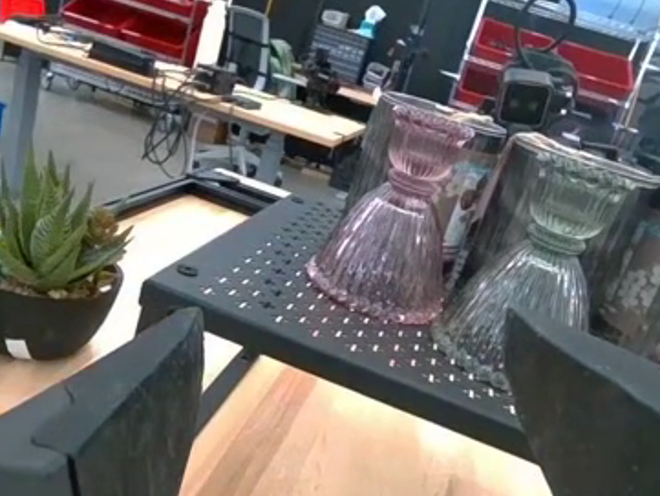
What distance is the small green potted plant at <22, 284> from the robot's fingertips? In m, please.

0.315 m

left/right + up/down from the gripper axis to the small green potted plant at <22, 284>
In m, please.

0.186 m left, 0.097 m down

